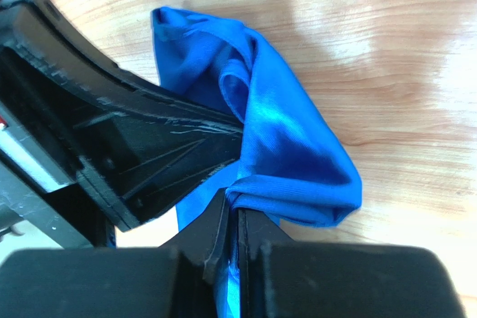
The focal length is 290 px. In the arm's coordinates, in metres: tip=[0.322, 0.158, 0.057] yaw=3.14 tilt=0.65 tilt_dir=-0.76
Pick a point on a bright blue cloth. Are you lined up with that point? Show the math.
Bright blue cloth: at (292, 179)
Going straight down, the gripper lands at: (266, 162)
Gap right in the picture: about 0.032 m
Gap up in the picture: about 0.019 m (measured in the arm's xy plane; from this camera angle, the point appears below the landing spot)
Picture right, in the arm's axes = (cos(yaw), sin(yaw)) = (cos(3.14), sin(3.14)) = (-1.000, 0.002)
Picture up, in the arm's axes = (-sin(yaw), cos(yaw)) = (-0.002, -1.000)
Move = gap right * picture right + gap up * picture up = 0.032 * (-1.000, 0.002) + 0.019 * (-0.002, -1.000) = (-0.032, -0.019) m
New position = tip + move = (0.322, 0.158) + (-0.032, -0.019) = (0.290, 0.139) m
Length of the move = sqrt((-0.032)^2 + (-0.019)^2) = 0.037 m
Lined up (within 0.02 m)? 0.037 >= 0.02, so no
